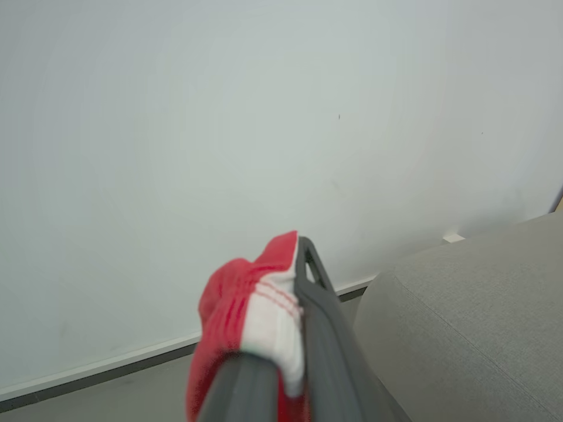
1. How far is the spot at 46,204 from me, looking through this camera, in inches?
18.7 in.
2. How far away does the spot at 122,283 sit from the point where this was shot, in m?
0.592 m.
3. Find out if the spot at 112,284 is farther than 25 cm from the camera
Yes.
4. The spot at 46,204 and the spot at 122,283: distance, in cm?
21.1 cm.
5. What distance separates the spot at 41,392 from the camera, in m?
0.607 m.
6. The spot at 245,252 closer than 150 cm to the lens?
Yes.
